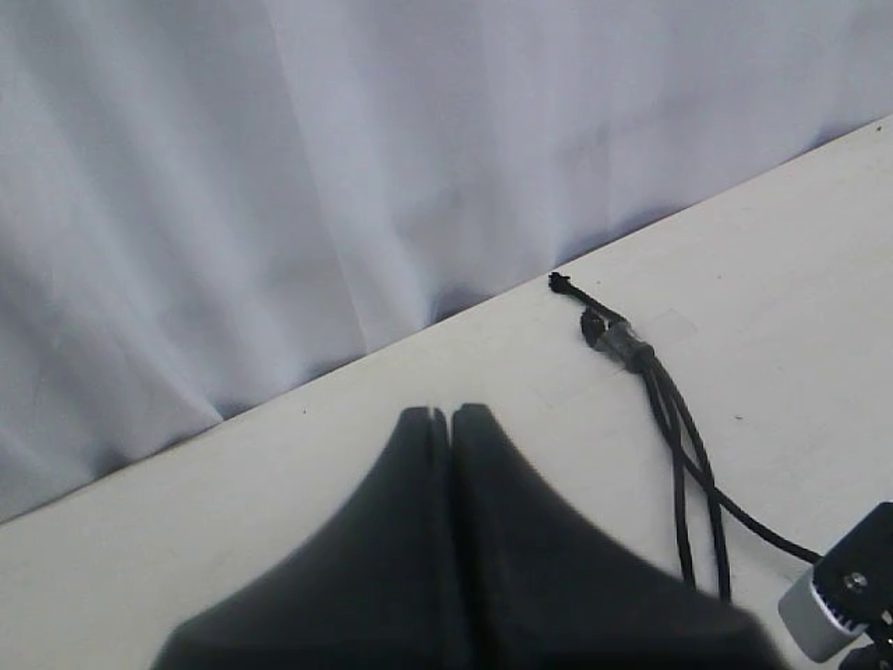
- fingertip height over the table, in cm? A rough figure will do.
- I'd estimate 31 cm.
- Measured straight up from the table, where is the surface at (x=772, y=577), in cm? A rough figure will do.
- Its height is 0 cm.
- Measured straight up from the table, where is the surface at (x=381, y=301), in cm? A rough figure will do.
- Its height is 5 cm.
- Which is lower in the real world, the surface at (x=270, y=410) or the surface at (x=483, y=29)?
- It's the surface at (x=270, y=410).
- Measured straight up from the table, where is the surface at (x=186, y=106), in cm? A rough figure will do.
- It's 26 cm up.
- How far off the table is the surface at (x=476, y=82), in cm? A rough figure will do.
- Its height is 20 cm.
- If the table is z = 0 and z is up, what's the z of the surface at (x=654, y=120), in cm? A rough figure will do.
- It's 11 cm up.
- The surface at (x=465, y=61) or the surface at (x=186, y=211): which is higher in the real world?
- The surface at (x=465, y=61) is higher.
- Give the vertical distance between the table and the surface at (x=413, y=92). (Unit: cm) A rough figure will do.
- Its height is 21 cm.
